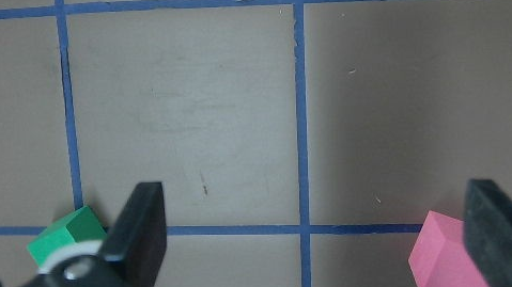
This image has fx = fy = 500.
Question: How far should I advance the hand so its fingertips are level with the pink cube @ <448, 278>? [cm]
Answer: 25.7 cm

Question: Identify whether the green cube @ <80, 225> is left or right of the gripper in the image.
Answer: Left

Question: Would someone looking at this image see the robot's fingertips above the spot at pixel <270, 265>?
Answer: Yes

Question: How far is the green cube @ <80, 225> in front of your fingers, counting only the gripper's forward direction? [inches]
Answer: 12.2 in

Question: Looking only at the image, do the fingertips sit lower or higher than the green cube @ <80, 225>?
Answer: Higher

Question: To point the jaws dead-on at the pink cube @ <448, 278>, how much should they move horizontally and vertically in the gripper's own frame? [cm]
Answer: Right by 13.6 cm, down by 20.7 cm

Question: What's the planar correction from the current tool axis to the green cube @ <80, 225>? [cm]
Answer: Left by 21.9 cm, down by 18.8 cm

